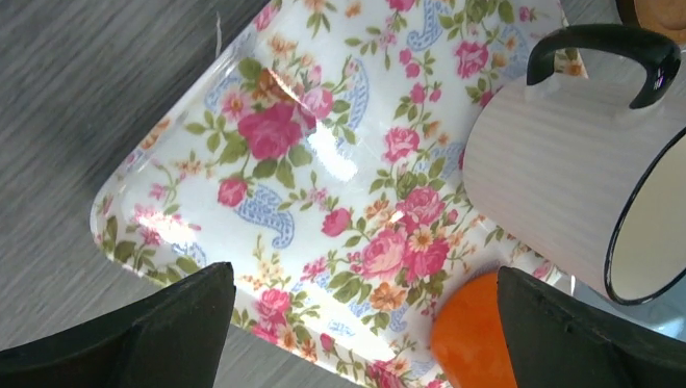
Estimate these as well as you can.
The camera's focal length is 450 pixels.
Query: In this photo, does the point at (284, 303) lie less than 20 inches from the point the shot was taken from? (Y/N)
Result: Y
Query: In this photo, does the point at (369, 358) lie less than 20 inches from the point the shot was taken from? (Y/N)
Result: Y
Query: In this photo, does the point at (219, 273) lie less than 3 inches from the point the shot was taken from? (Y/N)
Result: N
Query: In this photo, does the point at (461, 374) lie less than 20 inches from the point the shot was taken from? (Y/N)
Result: Y
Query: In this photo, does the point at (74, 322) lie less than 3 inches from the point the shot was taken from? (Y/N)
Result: N
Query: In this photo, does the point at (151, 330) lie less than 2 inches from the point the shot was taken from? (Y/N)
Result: N
